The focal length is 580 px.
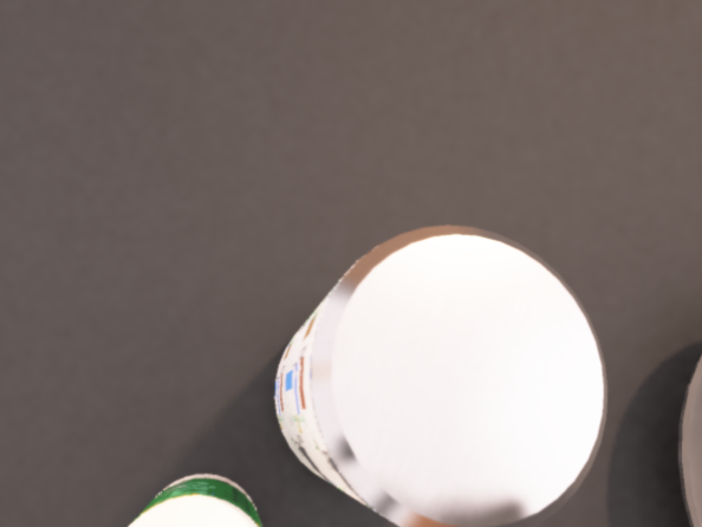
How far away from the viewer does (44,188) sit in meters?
0.232

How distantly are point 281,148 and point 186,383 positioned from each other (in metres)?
0.109

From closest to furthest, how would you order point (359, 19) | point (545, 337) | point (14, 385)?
point (545, 337) → point (14, 385) → point (359, 19)

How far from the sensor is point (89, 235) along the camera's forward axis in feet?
0.758

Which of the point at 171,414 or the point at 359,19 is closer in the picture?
the point at 171,414

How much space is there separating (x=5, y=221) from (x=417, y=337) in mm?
180

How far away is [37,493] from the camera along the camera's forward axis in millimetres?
205

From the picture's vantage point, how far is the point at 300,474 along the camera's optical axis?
0.737 ft

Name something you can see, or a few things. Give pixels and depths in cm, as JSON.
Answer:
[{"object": "can", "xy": [448, 385], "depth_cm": 13.2}]

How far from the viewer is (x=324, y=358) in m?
0.129

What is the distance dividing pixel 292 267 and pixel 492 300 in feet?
0.397

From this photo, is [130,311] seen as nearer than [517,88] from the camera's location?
Yes

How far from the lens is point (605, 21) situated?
315 mm

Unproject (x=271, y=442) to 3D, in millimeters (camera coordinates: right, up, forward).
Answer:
(-31, -70, 225)

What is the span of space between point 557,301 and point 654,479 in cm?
16.2

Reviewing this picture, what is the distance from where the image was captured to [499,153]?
0.280m

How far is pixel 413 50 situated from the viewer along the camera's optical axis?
0.285m

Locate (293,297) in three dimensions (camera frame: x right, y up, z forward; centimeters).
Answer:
(-2.4, -1.4, 24.2)
